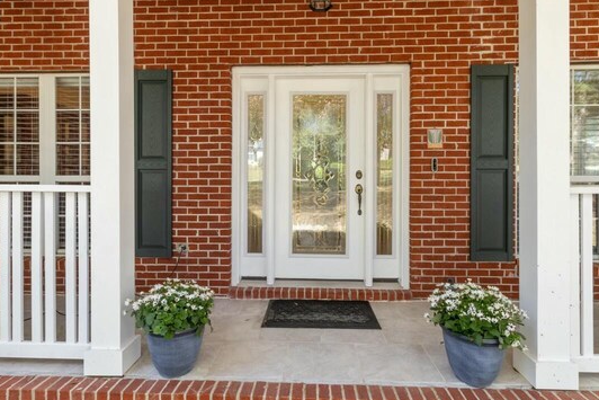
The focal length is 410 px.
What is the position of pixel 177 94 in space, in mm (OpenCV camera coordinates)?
(-1087, -943, 3642)

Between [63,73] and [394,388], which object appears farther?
[63,73]

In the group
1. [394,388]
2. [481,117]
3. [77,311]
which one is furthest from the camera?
[481,117]

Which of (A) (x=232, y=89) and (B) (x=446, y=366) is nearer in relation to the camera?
(B) (x=446, y=366)

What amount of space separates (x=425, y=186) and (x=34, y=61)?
370 cm

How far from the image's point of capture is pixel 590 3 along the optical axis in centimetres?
345

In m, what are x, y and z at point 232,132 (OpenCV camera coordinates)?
(-0.61, -0.61, 3.71)

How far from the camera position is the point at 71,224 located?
7.67 feet

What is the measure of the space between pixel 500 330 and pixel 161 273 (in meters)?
2.82

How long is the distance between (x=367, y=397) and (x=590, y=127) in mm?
3171

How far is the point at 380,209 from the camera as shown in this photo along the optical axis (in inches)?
149

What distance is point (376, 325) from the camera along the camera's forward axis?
3.01 metres

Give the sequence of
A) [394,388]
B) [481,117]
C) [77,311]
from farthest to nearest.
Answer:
[481,117] → [77,311] → [394,388]

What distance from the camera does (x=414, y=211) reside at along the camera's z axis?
360 centimetres

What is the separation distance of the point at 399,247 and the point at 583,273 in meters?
1.70

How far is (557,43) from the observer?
209 cm

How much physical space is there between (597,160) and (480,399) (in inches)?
106

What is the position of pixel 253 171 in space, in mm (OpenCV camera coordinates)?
(-427, -265, 3836)

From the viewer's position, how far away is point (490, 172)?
11.5 feet

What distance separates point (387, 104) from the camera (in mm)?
3715

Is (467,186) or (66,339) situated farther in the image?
(467,186)

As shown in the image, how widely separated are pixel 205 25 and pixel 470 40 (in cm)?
232

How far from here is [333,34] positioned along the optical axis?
11.7 ft
